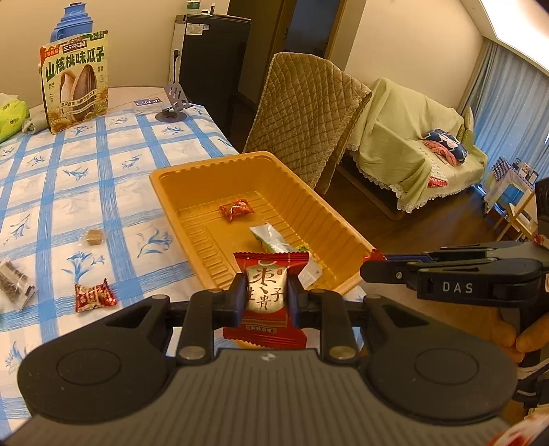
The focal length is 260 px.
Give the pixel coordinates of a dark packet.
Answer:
(14, 285)

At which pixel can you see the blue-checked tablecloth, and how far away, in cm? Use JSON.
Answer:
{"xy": [62, 192], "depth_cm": 34.8}

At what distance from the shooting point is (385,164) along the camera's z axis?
175.1 cm

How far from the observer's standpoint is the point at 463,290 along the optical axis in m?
0.11

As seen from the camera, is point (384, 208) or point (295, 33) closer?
point (384, 208)

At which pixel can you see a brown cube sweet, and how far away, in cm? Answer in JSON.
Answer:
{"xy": [94, 237], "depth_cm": 29.4}

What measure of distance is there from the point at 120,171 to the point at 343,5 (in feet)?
6.98

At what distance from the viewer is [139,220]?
351mm

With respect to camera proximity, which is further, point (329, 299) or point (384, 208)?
point (384, 208)

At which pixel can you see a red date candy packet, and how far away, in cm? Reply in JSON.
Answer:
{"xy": [266, 292], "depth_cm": 13.6}

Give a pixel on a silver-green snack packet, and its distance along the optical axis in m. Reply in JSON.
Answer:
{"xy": [271, 237], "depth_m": 0.350}

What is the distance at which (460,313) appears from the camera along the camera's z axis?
4.153 ft

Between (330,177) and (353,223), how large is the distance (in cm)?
84.4

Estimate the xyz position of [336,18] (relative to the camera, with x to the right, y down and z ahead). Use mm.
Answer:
(567, -1628, 1580)

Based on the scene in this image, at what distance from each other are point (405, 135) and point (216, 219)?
2293 mm

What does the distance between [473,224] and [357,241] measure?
290.0 centimetres

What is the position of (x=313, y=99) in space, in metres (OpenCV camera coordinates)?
(0.159, -0.408, 0.816)

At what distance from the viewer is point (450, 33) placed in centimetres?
179.3

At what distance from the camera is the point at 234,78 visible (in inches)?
42.21

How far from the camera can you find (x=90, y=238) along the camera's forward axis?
11.46 inches

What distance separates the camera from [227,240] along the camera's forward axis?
1.192 ft

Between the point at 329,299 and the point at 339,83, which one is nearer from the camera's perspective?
the point at 329,299
